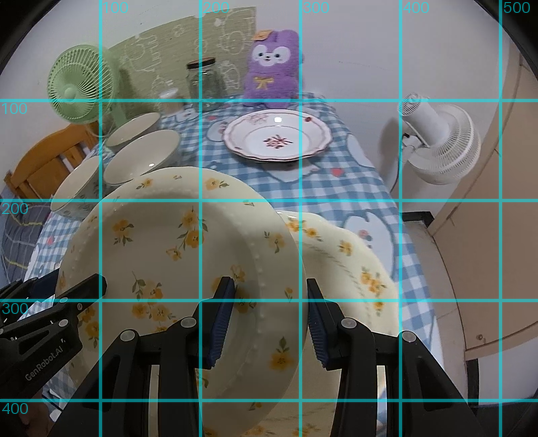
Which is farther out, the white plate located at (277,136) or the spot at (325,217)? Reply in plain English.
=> The white plate located at (277,136) is deeper.
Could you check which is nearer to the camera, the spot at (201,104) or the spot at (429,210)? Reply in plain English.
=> The spot at (201,104), it seems.
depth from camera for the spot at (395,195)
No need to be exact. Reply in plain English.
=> That's 36 inches.
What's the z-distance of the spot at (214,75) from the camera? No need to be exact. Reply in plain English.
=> It's about 15 inches away.
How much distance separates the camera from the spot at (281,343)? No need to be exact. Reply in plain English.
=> 4 inches or so.
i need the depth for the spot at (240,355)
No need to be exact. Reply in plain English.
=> It's roughly 4 inches from the lens.
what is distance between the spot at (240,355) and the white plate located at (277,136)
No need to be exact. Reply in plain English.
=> ~13 inches
